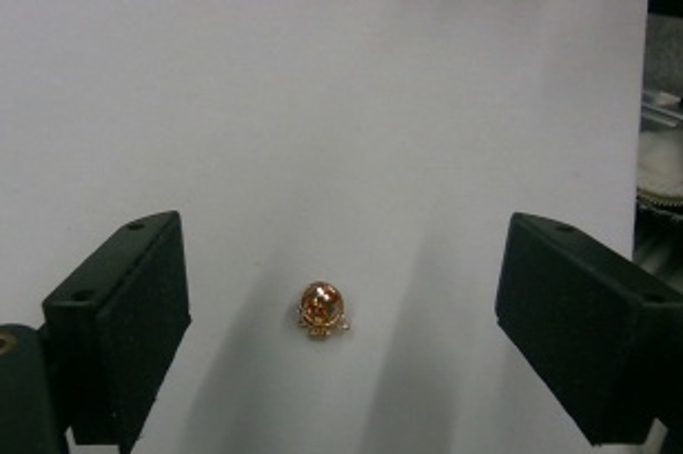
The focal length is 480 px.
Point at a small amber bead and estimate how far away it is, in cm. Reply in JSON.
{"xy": [322, 306], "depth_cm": 12.4}
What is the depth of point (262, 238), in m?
0.137
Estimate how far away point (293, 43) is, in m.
0.173
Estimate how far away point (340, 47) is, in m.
0.174
